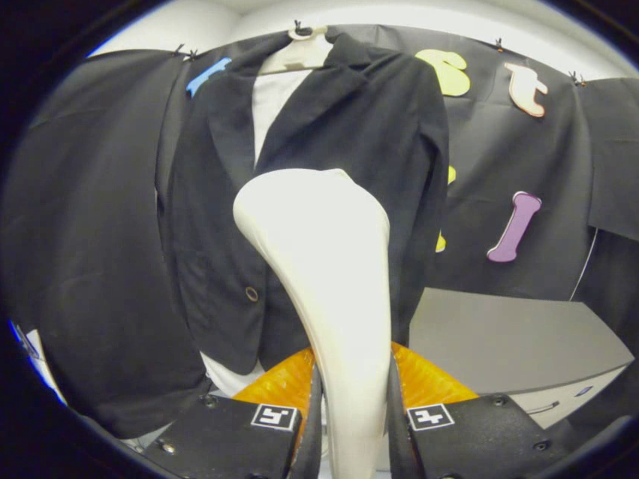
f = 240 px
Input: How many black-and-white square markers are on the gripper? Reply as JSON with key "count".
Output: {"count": 2}
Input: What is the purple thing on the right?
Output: A letter I shape
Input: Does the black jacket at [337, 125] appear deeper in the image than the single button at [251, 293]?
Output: no
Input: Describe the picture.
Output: A gripper with orange fingers holds a smooth white object in front of a dark jacket on a hanger, with colourful letter shapes on a black curtain behind.
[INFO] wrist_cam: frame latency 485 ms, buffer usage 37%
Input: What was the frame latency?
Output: 485 ms
